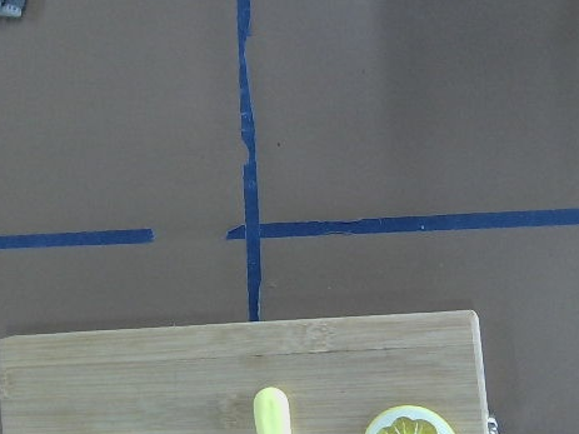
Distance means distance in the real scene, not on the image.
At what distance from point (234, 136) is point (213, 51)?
61mm

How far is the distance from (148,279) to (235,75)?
0.506ft

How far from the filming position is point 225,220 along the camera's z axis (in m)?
0.399

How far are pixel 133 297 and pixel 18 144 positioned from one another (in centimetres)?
14.3

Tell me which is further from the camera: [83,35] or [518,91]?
[83,35]

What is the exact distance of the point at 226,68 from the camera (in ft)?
1.300

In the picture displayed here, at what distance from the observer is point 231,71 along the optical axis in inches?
15.56

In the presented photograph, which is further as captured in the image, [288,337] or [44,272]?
[44,272]

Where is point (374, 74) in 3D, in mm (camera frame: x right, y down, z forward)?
(55, -93, 372)

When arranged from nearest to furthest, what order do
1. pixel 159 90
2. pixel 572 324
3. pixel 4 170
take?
pixel 572 324 → pixel 159 90 → pixel 4 170

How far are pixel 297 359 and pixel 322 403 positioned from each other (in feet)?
0.102

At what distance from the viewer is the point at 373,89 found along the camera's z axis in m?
0.372

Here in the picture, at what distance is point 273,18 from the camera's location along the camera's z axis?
38.8 cm

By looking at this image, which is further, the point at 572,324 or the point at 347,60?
the point at 347,60

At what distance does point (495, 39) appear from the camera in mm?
353

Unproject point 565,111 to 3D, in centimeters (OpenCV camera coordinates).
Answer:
(17.0, -6.5, 34.3)

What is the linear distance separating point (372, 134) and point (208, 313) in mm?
165

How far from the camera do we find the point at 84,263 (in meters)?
0.425

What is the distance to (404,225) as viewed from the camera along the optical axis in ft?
1.209

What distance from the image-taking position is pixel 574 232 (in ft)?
1.127

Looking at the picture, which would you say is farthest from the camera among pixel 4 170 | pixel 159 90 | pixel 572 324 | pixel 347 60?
pixel 4 170

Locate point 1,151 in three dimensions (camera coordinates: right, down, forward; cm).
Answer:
(-21.2, -4.8, 44.0)

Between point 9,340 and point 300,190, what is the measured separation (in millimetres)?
232
